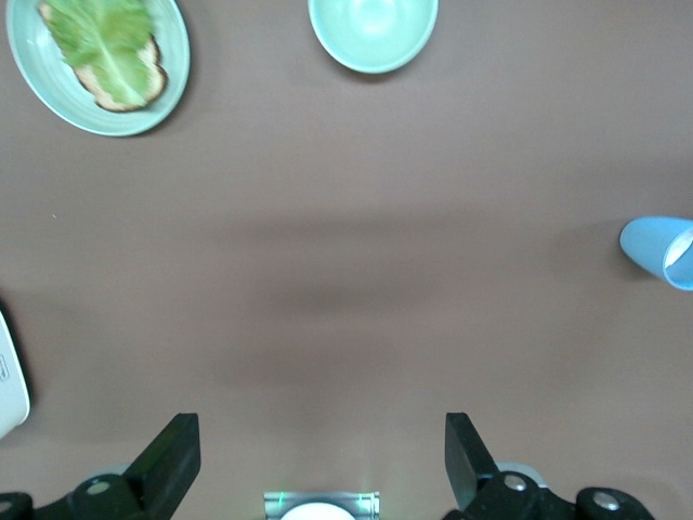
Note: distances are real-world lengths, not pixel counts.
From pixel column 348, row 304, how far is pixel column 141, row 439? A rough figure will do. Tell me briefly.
Straight line: 41 cm.
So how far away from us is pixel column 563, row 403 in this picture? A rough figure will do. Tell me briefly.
About 65 cm from the camera.
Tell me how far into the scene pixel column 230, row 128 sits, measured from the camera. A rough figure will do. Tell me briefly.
About 53 cm from the camera.
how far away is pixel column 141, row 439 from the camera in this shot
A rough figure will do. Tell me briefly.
Roughly 67 cm from the viewpoint.
